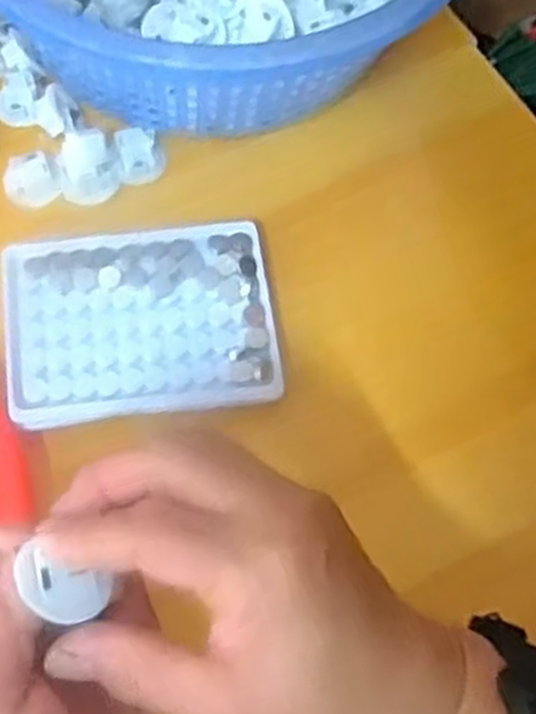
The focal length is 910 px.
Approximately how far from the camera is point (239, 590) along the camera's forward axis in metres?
0.263

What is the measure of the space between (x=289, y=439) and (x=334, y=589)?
0.598 feet

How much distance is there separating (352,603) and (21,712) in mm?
104

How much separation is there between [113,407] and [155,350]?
36mm

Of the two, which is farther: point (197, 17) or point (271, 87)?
point (197, 17)

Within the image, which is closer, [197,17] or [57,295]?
[57,295]

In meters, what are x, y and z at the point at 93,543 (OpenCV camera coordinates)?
(-0.054, 0.058, 0.276)

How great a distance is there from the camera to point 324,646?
26.4cm

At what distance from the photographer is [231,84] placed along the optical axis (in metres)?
0.443

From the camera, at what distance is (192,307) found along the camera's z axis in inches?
17.75

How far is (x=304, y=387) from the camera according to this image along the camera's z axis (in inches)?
18.08

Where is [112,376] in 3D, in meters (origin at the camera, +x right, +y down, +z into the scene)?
(-0.076, 0.010, 0.434)

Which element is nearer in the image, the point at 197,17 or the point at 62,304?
the point at 62,304

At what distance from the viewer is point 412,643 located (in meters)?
0.287

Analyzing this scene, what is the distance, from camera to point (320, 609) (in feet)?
0.869

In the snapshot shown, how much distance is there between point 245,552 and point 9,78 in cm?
34.7

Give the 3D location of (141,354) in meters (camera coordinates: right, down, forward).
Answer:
(-0.062, -0.001, 0.441)

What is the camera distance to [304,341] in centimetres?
46.8

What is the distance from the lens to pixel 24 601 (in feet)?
0.930

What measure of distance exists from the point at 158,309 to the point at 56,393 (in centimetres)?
6.6
